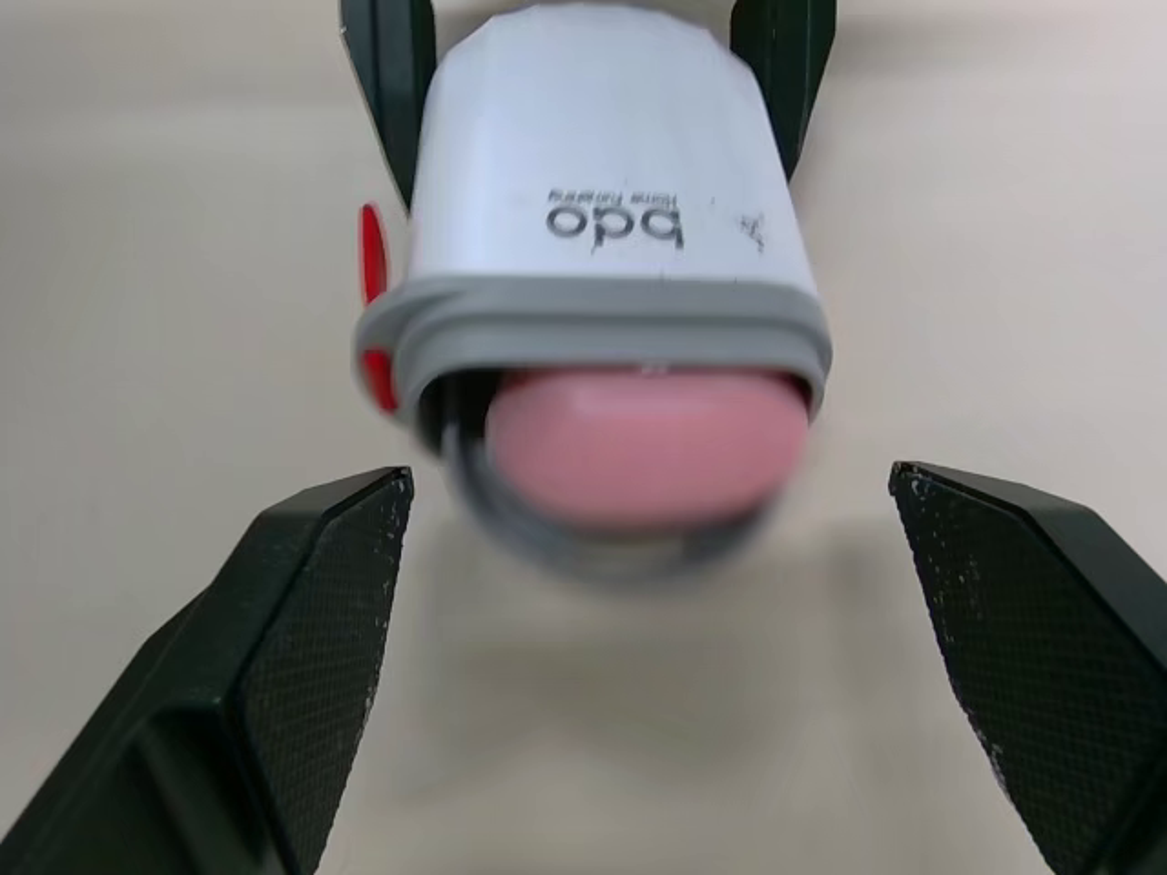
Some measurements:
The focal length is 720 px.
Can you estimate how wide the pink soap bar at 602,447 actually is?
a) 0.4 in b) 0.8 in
b)
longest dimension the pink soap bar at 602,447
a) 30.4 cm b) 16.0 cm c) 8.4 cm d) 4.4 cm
d)
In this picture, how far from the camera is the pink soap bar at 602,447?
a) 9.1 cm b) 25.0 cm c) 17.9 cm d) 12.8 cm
a)
